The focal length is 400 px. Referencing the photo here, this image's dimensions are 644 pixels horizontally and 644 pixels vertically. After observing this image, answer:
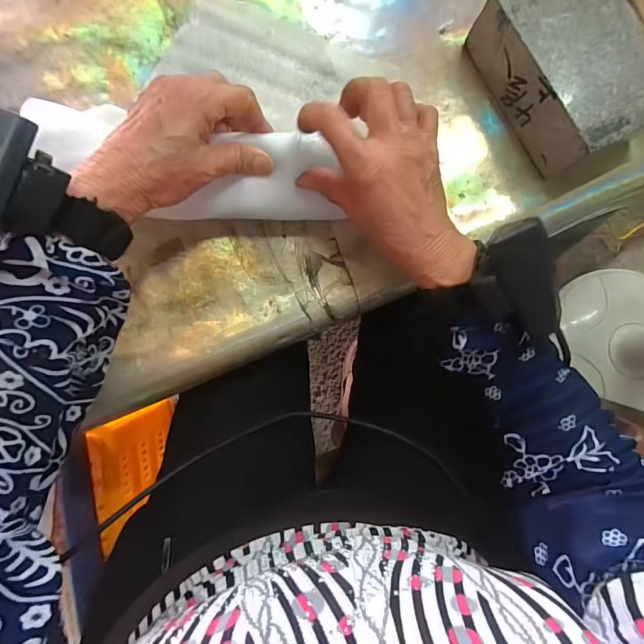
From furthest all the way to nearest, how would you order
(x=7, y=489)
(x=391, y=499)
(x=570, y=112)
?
(x=391, y=499), (x=570, y=112), (x=7, y=489)

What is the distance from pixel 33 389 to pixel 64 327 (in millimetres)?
35

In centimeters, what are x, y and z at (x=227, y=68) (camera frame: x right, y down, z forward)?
(-7.8, -21.6, 32.9)

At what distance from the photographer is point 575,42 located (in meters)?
0.280

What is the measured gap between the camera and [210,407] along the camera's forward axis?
0.416 m

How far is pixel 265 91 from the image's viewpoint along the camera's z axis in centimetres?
32.9

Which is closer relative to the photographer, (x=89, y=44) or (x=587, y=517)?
(x=587, y=517)

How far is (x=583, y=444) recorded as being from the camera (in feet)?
0.842

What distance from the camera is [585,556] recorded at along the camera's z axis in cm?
22.2

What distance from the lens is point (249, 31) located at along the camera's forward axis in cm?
32.9

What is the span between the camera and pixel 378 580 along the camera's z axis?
22.1cm

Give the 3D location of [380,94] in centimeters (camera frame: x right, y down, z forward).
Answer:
(3.8, -14.5, 24.0)

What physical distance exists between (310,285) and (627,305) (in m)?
0.880

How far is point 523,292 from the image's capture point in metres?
0.240

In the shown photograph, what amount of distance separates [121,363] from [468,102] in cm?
36.9

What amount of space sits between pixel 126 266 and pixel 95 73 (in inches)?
6.41

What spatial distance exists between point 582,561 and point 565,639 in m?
0.056

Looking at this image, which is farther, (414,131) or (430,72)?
(430,72)

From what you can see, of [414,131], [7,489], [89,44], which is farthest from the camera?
[89,44]

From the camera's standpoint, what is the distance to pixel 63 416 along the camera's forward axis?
275mm

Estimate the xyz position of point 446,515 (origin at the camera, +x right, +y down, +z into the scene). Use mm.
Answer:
(121, 181, 384)

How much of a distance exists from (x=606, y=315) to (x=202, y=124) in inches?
37.48

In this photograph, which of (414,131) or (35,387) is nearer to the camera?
(35,387)
